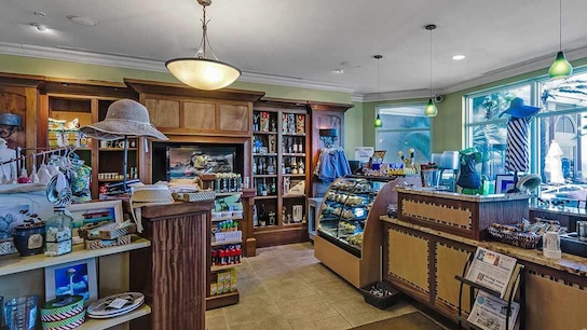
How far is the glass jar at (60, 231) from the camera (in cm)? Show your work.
Edge pixels: (58, 207), (58, 255)
Real span: about 22.7 cm
Span in pixels = 255 - 207 = 48 px
Focal length: about 310 px
Distance = focal length * real span / span in pixels = 310 * 22.7 / 48 = 146.6 cm
